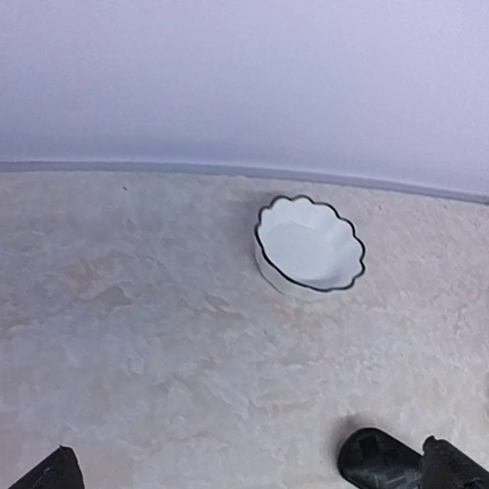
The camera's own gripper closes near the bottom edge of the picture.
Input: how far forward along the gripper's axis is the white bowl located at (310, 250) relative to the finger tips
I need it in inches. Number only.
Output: 16.0
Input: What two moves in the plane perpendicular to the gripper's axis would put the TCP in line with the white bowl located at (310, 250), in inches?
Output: 3.2 right / 4.3 down
